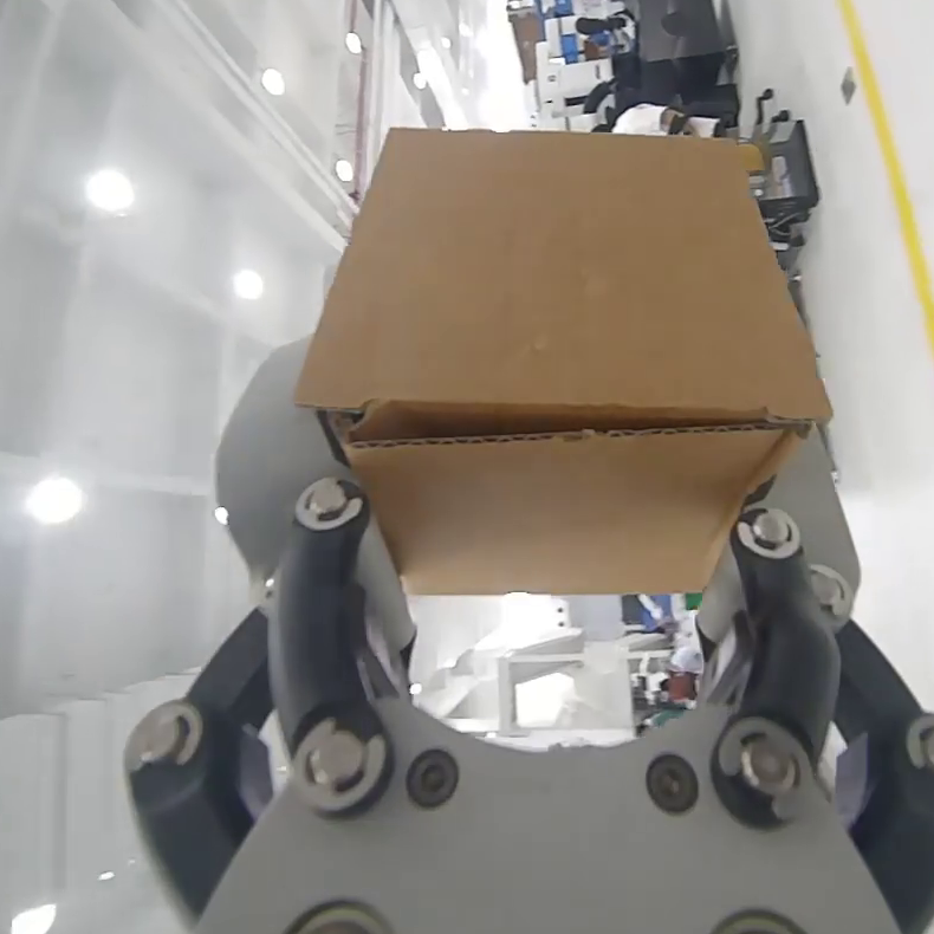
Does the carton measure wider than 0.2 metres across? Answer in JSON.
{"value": false}
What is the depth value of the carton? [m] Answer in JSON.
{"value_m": 0.097}
